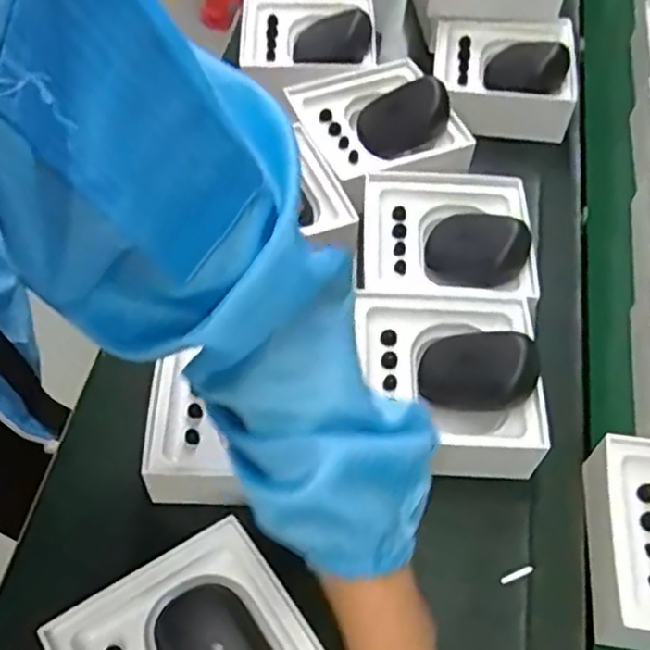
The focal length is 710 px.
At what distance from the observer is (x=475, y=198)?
641 mm

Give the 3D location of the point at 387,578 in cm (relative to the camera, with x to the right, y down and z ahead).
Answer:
(3.0, 12.4, 33.6)

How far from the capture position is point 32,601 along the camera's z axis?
1.756 ft

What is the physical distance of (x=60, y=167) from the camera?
0.776 ft

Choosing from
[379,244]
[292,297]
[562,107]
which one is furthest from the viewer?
[562,107]

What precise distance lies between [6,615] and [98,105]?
465 mm

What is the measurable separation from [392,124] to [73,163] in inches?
20.39

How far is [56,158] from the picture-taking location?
0.768ft

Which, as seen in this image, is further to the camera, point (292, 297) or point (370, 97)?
point (370, 97)

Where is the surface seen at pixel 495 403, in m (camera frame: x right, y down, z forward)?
(0.122, 0.058, 0.514)

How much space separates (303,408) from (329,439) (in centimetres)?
2.0

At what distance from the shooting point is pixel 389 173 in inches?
25.65

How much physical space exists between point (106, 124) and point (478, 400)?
1.176 ft

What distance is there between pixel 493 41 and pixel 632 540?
0.55m

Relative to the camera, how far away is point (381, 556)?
1.076 feet

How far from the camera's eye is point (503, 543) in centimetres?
48.8

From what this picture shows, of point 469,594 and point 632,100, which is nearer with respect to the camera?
point 469,594

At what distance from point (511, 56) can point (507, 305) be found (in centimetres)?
34.6

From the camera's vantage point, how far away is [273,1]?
2.692ft

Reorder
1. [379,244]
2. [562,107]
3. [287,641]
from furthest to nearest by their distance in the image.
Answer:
[562,107], [379,244], [287,641]

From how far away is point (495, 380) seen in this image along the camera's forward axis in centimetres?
51.5

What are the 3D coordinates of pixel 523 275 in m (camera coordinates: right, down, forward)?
(0.155, -0.036, 0.580)

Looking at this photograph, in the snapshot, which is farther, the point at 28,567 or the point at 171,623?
the point at 28,567
